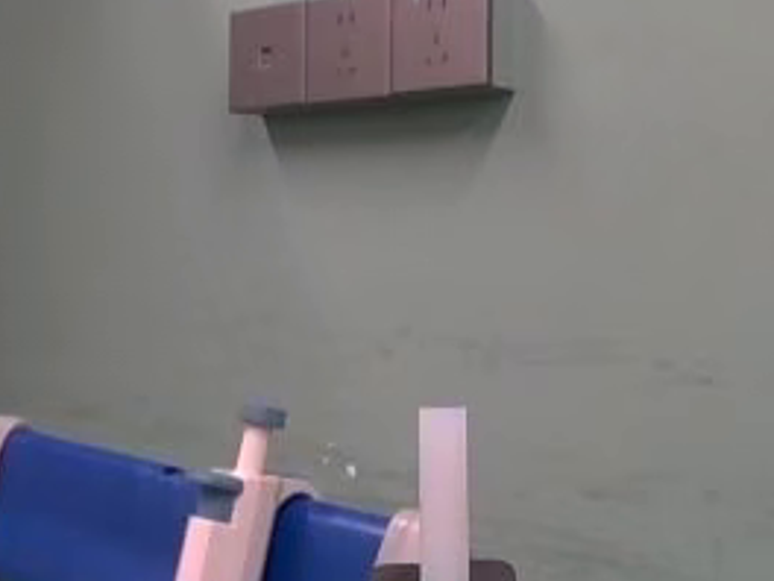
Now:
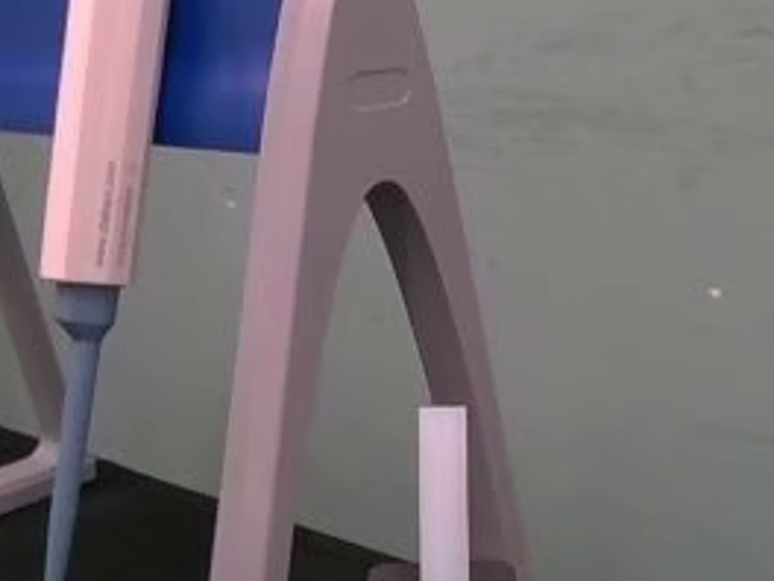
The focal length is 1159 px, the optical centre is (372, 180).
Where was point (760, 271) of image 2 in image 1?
out of view
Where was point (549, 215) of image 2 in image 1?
out of view
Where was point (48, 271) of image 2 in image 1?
out of view
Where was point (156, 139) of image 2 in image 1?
out of view
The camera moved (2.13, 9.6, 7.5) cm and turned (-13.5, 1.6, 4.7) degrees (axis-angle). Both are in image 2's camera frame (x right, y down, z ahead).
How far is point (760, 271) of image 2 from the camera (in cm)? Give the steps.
In image 1: out of view, so can't triangulate
Estimated depth ≈ 67.0 cm
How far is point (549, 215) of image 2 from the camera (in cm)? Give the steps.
In image 1: out of view, so can't triangulate
Estimated depth ≈ 74.9 cm
